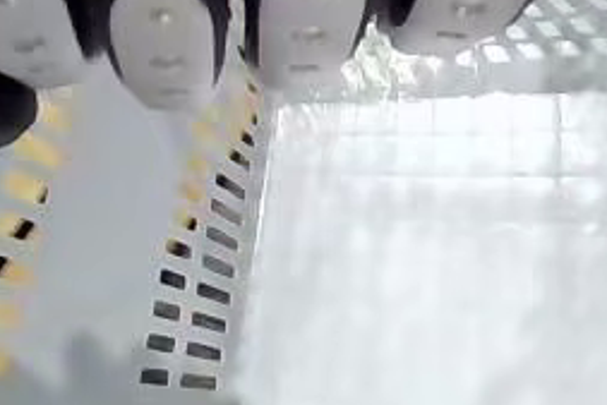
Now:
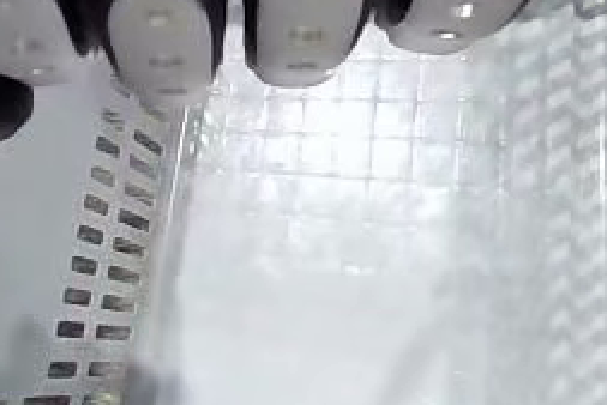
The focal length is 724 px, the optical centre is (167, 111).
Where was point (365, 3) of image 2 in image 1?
on the gripper
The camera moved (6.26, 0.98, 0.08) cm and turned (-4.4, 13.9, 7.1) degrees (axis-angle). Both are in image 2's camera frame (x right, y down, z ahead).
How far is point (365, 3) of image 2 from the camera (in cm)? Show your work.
Same point in image 1: it moves with the camera, so can't triangulate
Depth by eye ≈ 8.9 cm
